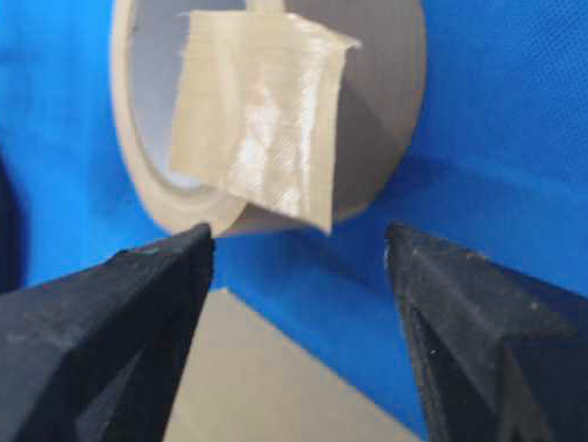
What depth would a depth sensor at the camera report for point x=292, y=387?
(A) 215 millimetres
(B) 556 millimetres
(C) 346 millimetres
-> (A)
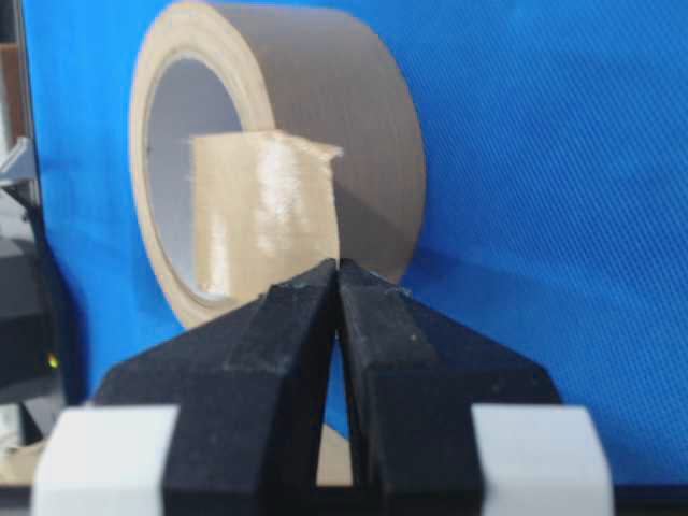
What depth would a depth sensor at the camera report for point x=656, y=456?
(A) 145 millimetres
(B) 75 millimetres
(C) 281 millimetres
-> (A)
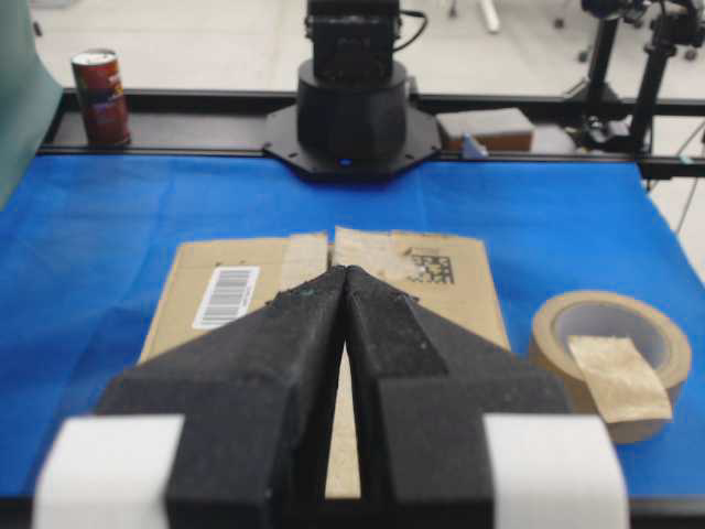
What depth would a depth sensor at the camera report for point x=433, y=101?
(A) 1156 millimetres
(B) 715 millimetres
(C) 1868 millimetres
-> (B)
